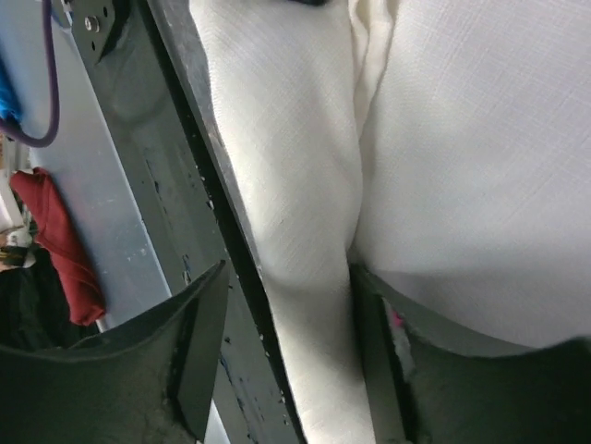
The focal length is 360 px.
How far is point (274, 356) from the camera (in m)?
0.232
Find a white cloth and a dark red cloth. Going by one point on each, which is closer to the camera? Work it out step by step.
White cloth: pixel (468, 166), depth ≈ 10.8 cm
Dark red cloth: pixel (35, 189), depth ≈ 54.7 cm
Compare the depths: 10.8 < 54.7
Closer: white cloth
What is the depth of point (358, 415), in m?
0.138
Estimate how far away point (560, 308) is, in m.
0.101
